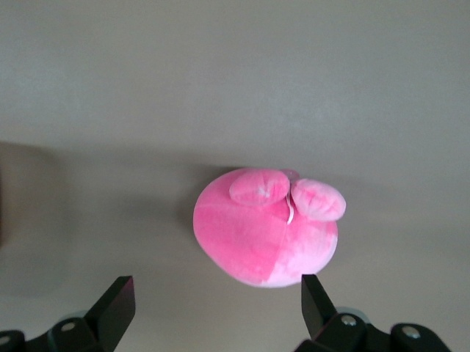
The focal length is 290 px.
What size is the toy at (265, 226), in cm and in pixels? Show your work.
Physical span ≈ 17.2 cm
Endpoints: (195, 209), (335, 243)
Apparent span = sqrt((335 - 195)^2 + (243 - 209)^2) = 144 px
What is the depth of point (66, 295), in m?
0.470
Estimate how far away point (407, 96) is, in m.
0.410
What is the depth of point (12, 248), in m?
0.458
